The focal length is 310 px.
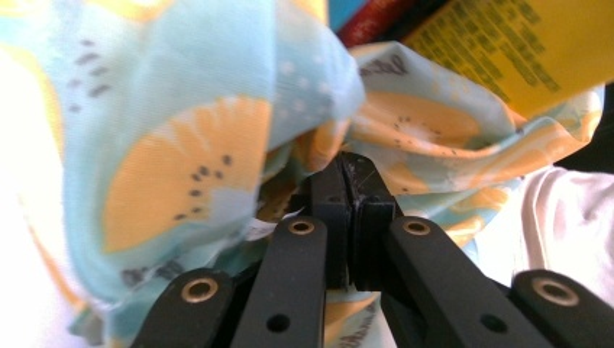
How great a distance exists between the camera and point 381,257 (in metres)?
0.079

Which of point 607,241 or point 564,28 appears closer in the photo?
point 564,28

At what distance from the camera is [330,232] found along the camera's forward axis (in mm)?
77

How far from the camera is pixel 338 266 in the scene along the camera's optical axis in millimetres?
78

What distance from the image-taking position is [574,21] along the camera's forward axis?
69 mm

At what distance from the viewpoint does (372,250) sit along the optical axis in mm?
79

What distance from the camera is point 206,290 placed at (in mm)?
60

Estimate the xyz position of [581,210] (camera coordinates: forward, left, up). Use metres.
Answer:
(0.226, -0.201, -0.027)

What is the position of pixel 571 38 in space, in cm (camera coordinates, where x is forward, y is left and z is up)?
(7.1, -6.1, 3.1)

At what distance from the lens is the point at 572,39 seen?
0.071m

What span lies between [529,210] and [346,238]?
213mm

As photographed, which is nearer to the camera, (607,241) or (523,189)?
(607,241)

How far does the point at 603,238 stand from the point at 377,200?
225 mm

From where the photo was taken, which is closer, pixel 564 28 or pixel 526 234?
pixel 564 28

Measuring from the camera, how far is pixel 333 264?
7.8cm

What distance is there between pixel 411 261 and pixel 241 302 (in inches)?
1.34

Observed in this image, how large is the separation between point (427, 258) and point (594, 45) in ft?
0.202

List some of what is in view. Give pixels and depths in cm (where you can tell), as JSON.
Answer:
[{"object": "cloth", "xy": [188, 174]}, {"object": "yellow box", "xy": [523, 50], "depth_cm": 7.7}]
